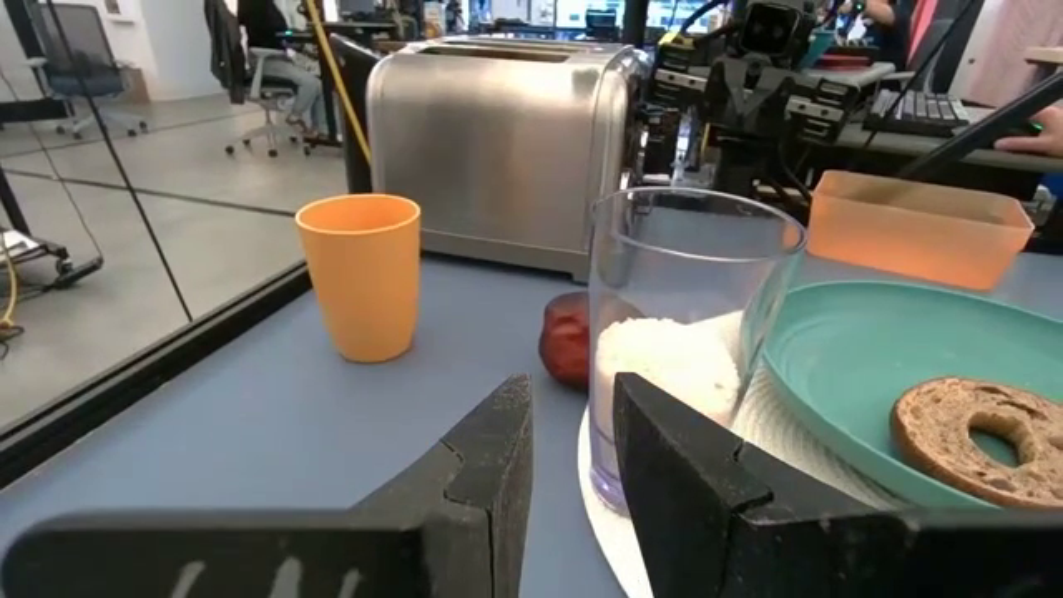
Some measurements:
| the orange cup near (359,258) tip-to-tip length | 119 millimeters |
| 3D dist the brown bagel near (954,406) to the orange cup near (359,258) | 370 millimeters |
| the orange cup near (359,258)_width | 69 millimeters |
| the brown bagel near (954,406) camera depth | 316 millimeters |
